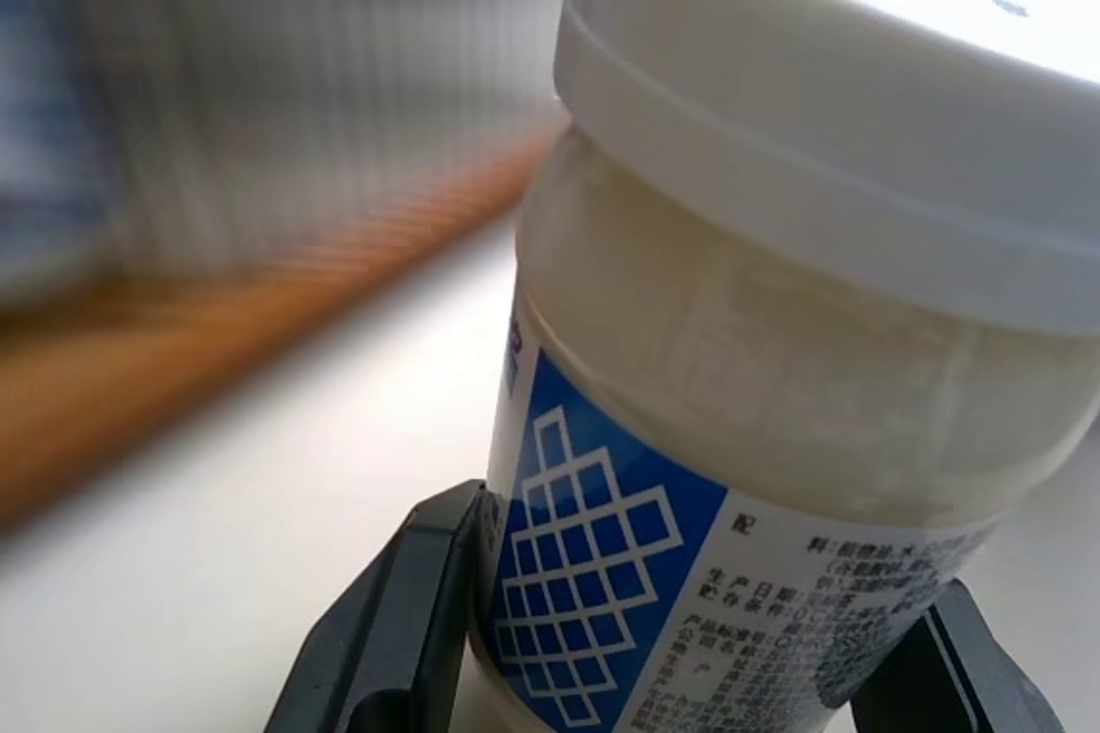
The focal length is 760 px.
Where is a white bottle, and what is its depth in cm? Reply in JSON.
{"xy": [750, 404], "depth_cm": 5.7}
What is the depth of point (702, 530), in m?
0.063
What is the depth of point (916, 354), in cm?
5.6
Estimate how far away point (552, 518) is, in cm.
7.1
